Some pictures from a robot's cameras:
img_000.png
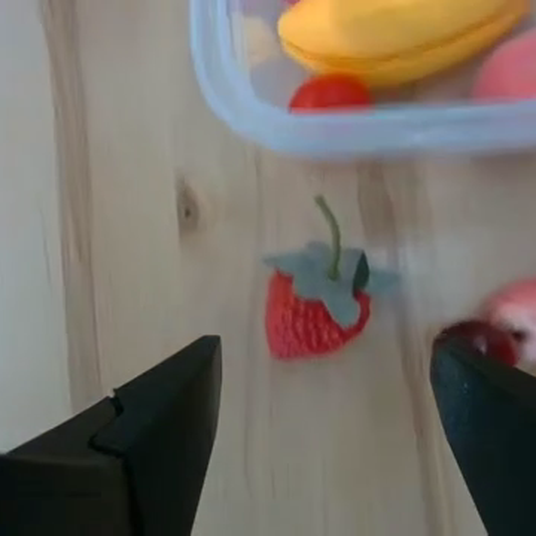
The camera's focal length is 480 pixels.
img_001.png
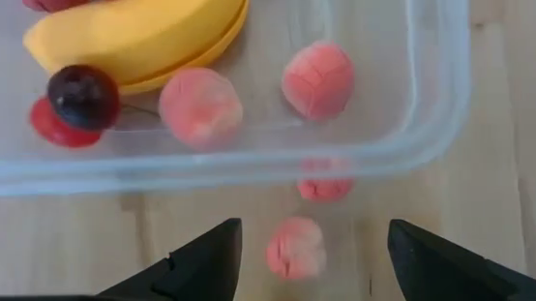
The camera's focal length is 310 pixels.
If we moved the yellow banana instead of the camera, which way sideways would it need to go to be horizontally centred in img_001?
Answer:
right
